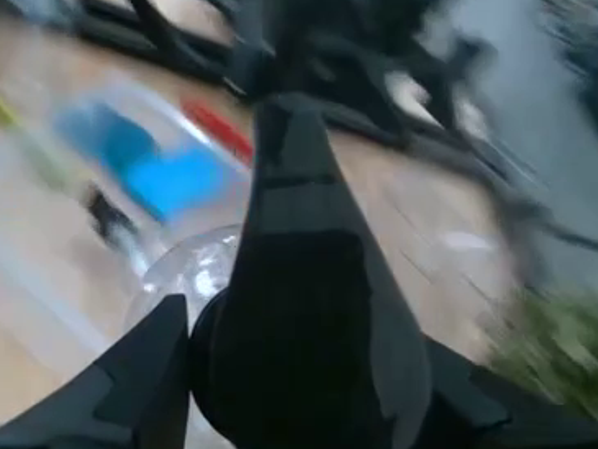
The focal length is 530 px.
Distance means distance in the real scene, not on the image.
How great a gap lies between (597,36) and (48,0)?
426.0 centimetres

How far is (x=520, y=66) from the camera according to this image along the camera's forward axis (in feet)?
11.253

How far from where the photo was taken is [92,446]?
0.049 metres

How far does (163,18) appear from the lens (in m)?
0.614

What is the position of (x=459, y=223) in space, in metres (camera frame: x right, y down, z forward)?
(0.211, 0.000, 0.762)

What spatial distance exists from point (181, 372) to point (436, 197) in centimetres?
72.2

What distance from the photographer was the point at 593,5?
169.08 inches

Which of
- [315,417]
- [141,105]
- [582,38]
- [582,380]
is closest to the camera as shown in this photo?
[315,417]

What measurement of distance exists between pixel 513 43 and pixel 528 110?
690 millimetres

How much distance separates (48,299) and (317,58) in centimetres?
31.9

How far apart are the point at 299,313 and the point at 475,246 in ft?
2.350

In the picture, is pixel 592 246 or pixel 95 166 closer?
pixel 95 166

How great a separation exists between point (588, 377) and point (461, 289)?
10.12 inches

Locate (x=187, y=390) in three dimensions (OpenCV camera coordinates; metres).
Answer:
(-0.020, 0.029, 0.091)

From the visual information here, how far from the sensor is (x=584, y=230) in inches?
105.34

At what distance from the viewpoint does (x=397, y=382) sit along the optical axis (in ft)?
0.214

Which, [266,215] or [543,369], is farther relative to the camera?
[543,369]

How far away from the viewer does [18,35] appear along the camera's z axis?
57.7 centimetres

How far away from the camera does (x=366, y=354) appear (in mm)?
64

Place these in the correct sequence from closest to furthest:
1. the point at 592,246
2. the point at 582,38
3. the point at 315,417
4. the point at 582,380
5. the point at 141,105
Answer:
the point at 315,417 < the point at 582,380 < the point at 141,105 < the point at 592,246 < the point at 582,38

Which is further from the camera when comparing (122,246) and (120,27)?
(120,27)

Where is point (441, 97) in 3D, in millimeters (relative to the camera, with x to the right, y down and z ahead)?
(127, -116, 519)

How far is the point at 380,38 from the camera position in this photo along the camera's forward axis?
512mm
